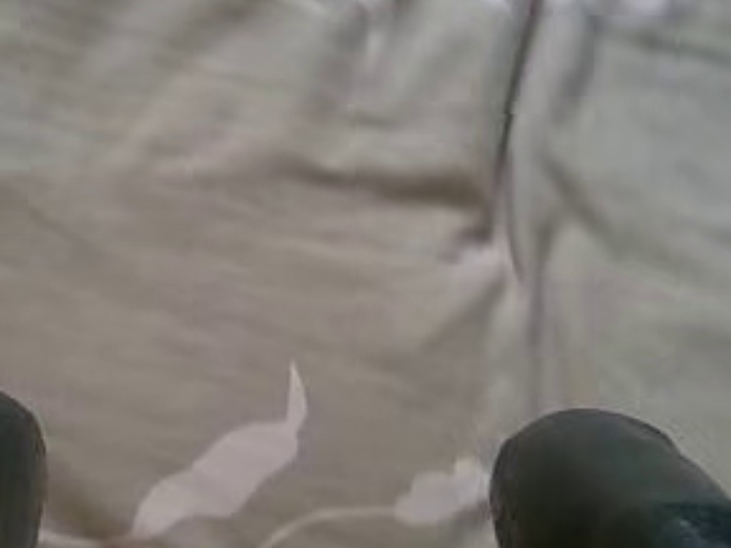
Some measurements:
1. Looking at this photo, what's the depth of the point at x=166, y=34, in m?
0.332
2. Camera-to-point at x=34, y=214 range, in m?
0.299
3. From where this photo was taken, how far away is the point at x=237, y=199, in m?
0.316
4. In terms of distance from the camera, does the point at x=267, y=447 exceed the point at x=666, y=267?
no
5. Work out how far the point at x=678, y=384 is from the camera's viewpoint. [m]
0.325
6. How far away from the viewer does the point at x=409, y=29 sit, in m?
0.352
